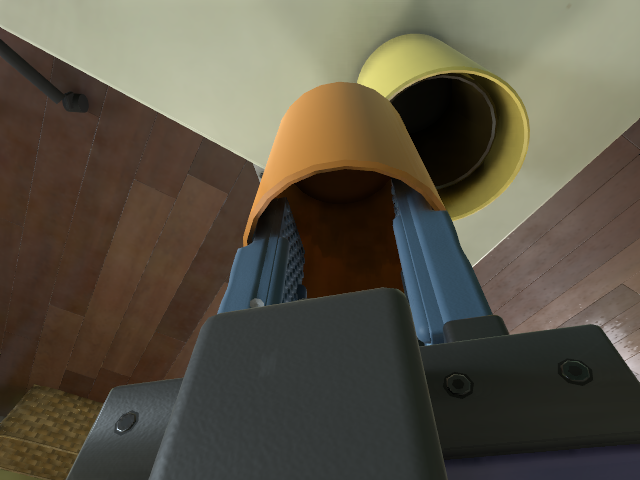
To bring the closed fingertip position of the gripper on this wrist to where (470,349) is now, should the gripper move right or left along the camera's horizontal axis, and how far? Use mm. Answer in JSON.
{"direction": "right", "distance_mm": 17}

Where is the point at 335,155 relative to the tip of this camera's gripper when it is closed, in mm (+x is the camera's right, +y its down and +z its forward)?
(-5, -16, -39)

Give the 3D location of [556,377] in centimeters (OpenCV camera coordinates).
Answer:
(3.7, 2.2, 6.2)

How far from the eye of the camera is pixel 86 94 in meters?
1.102

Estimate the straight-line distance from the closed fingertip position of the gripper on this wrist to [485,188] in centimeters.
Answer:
14.6

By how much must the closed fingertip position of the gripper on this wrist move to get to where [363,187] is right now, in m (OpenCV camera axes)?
(0.014, -0.019, 0.059)

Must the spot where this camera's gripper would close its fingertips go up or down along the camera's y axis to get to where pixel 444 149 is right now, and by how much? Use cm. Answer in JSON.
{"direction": "up", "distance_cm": 6.1}

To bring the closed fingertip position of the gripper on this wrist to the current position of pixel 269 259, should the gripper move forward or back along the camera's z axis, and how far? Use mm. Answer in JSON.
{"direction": "back", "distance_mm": 35}

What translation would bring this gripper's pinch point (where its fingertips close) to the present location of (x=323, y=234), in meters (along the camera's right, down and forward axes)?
(-0.008, 0.007, 0.041)

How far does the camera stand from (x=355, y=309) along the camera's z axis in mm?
53

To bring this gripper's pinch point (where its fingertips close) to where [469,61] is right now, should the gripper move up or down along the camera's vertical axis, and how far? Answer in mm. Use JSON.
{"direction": "up", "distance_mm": 92}

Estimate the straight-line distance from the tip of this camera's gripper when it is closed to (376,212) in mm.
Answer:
51

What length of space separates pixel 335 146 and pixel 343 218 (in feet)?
0.294

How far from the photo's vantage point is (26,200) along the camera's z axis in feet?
4.321

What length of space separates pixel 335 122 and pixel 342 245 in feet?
0.224

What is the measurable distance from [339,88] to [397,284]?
0.091m

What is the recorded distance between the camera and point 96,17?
31.2 centimetres

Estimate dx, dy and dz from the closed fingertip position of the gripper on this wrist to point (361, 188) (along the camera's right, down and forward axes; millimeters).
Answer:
(13, -18, 59)

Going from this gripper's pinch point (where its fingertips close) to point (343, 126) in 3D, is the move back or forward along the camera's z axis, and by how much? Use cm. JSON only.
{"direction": "back", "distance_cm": 2.0}

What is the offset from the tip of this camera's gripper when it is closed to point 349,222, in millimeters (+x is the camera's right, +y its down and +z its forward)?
(6, 1, 50)
